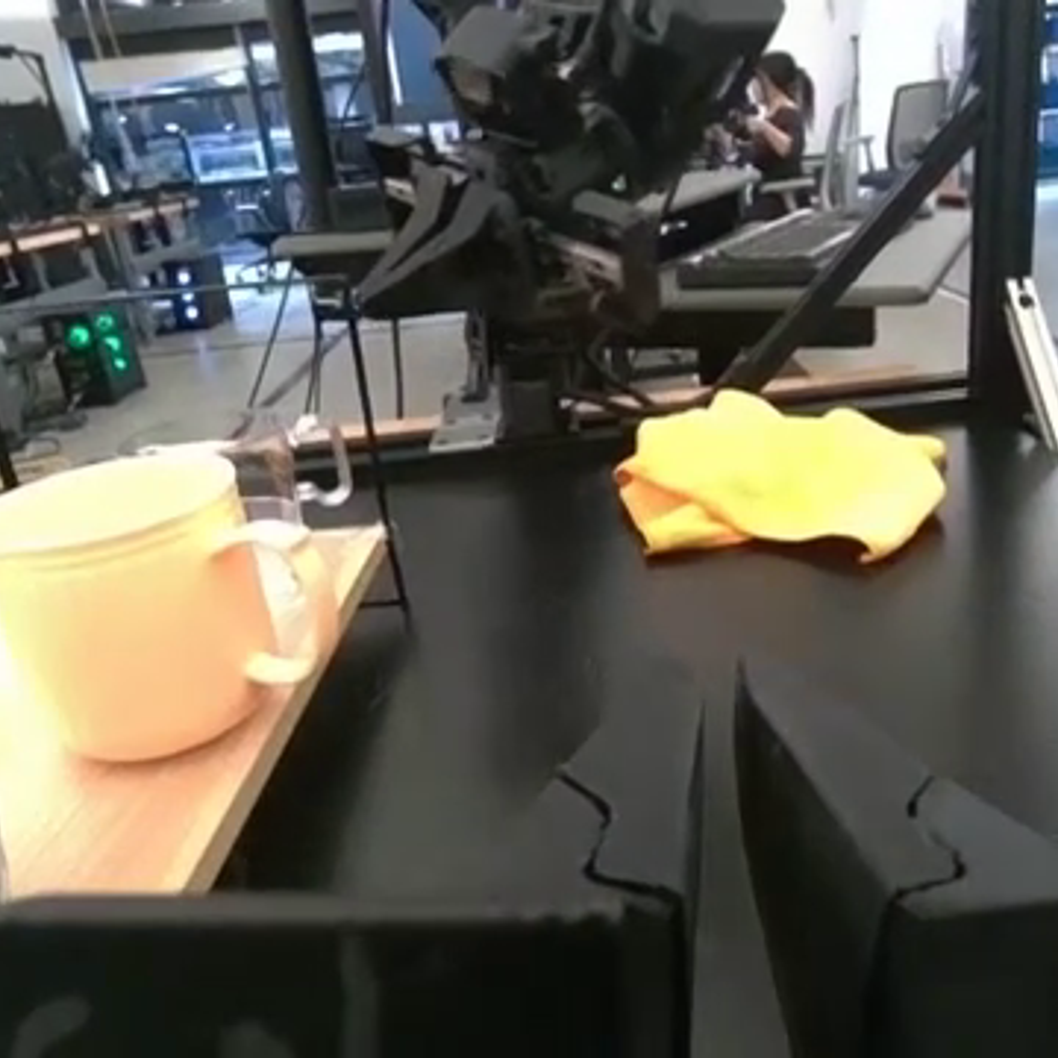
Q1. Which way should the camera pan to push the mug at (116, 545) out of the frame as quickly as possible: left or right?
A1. right

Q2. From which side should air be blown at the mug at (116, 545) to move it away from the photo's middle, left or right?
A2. right

